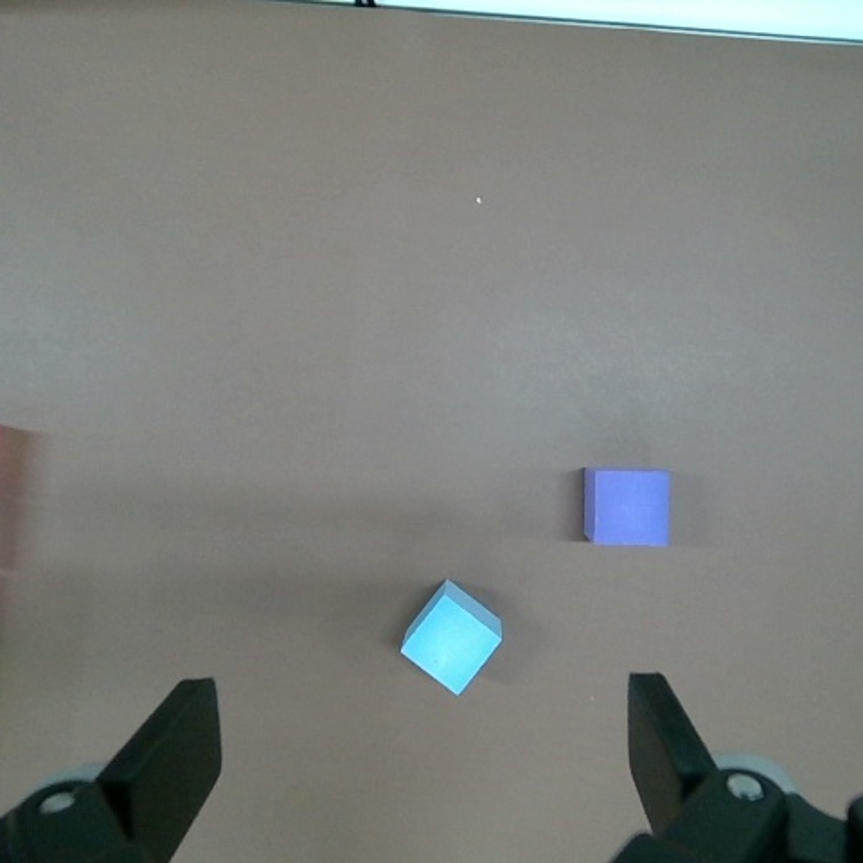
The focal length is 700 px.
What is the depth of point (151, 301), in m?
0.62
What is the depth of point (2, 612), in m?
0.62
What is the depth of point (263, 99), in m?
0.62
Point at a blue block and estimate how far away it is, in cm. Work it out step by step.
Pixel: (452, 639)
Edge pixels: (421, 613), (484, 662)
Span in pixels = √((484 - 421)² + (662 - 613)²) = 80 px
Real span ≈ 6.4 cm
Distance from the camera = focal length · real span / span in pixels = 700 · 6.4 / 80 = 56.0 cm
